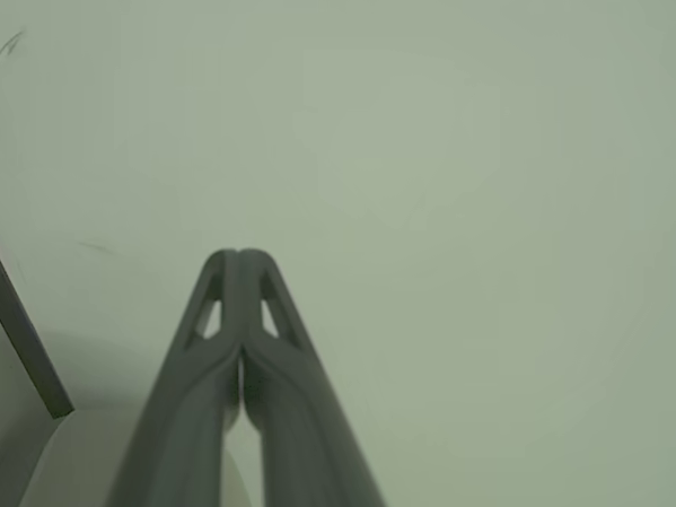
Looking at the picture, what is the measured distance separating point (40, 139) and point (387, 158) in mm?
375

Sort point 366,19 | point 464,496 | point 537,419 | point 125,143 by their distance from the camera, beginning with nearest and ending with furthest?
1. point 366,19
2. point 125,143
3. point 537,419
4. point 464,496

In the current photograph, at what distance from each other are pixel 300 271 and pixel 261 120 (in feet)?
0.647

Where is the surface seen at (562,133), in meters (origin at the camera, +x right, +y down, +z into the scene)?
(0.212, -0.115, 0.550)

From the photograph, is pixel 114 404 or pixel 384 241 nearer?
pixel 384 241

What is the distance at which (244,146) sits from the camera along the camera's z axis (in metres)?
0.558

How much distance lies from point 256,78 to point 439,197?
0.227 meters

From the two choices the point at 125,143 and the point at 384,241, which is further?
the point at 384,241

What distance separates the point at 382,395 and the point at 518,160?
37.7 cm

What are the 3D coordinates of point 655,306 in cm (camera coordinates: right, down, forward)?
(35.0, 5.7, 67.5)

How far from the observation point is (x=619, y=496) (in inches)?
35.45

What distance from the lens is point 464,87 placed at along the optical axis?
52.2 cm

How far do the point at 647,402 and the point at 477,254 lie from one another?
326 mm

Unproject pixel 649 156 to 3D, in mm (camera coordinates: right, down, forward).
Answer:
(295, -94, 562)

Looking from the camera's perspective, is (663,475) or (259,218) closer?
(259,218)

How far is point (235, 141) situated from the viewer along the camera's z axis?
0.554 m

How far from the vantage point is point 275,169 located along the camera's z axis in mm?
576

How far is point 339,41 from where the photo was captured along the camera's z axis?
0.493 metres

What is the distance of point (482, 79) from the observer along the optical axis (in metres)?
0.518

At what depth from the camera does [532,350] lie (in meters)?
0.725

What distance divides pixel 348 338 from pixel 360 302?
6.2cm

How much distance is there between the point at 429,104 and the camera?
0.532 m

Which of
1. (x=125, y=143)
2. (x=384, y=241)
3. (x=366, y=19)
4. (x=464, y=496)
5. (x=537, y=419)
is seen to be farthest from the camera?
(x=464, y=496)
